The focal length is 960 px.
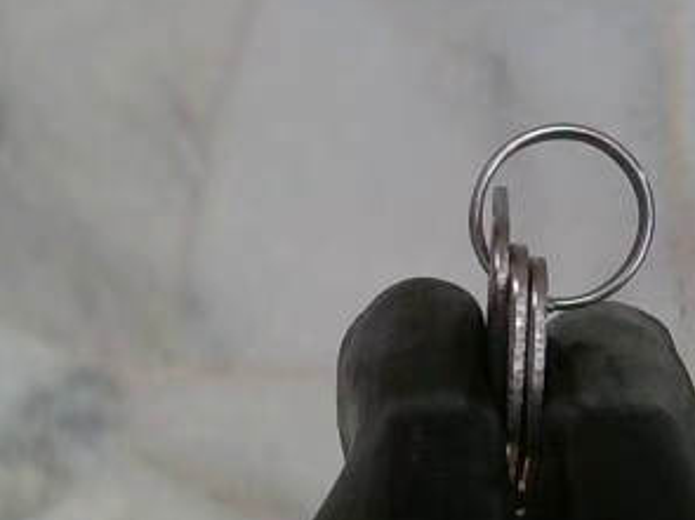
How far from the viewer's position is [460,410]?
7.4 centimetres

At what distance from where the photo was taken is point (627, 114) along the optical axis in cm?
60.8

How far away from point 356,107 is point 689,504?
620mm

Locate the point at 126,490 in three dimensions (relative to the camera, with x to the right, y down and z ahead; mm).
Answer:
(-179, 188, 782)

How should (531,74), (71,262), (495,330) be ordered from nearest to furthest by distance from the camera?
(495,330)
(531,74)
(71,262)

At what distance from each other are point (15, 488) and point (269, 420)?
25.9 centimetres

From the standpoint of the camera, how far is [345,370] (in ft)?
0.31

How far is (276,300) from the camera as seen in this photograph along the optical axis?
2.324ft

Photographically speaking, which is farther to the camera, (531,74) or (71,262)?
(71,262)

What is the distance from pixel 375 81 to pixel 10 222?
1.083 ft

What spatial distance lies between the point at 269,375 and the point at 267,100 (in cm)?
20.2

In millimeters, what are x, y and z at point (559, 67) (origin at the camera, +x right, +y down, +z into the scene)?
(139, -127, 620)

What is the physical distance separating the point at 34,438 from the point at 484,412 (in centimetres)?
79.7

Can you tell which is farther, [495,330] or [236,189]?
[236,189]

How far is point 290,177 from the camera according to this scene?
694mm

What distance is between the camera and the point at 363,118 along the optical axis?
0.67 metres

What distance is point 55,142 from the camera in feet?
2.51

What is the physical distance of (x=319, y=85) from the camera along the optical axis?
0.68 metres

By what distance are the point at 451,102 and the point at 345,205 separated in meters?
0.10

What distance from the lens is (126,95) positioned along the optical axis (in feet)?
2.41

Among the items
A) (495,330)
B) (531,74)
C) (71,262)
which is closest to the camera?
(495,330)

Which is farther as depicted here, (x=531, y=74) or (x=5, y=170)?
(x=5, y=170)

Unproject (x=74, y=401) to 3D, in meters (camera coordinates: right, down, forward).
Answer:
(-0.221, 0.116, 0.790)
